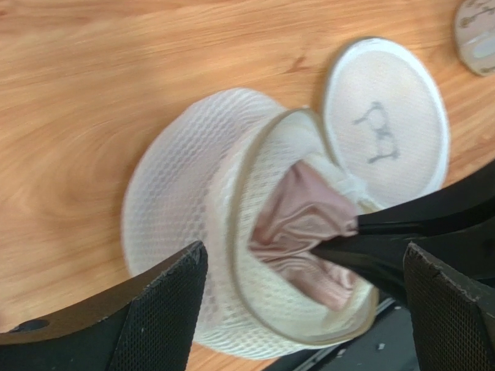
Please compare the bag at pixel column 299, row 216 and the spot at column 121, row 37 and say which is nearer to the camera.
The bag at pixel column 299, row 216.
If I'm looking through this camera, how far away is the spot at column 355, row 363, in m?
0.319 metres.
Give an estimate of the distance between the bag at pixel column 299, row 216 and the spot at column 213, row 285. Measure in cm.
5.5 centimetres.
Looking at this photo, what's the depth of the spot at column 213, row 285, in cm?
19.5 centimetres.
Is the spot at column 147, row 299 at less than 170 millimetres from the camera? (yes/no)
Yes.
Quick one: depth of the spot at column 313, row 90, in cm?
32.4 centimetres.
